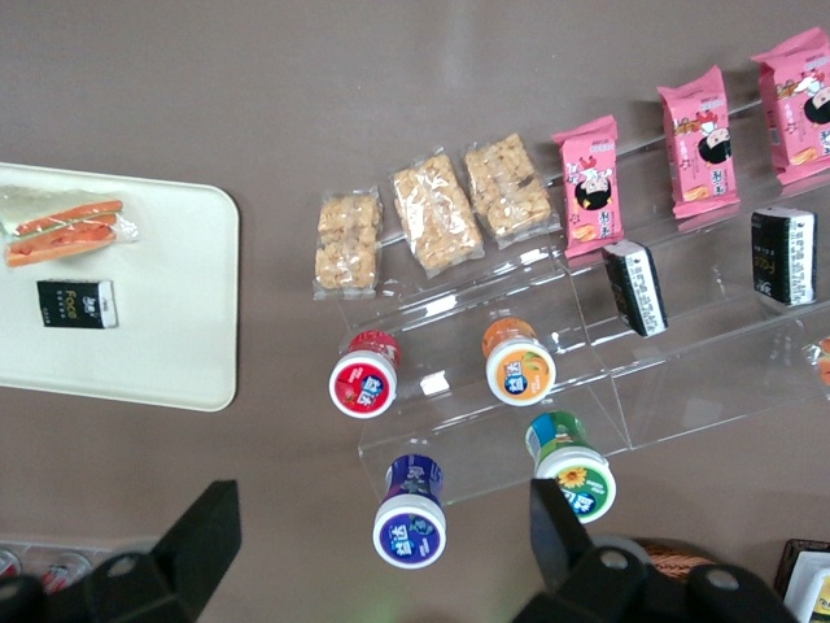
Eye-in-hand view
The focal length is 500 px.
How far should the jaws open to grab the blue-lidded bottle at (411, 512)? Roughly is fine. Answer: 5 cm
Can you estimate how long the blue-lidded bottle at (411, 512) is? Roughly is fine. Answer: 9 cm
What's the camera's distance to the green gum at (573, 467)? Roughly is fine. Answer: 35 cm
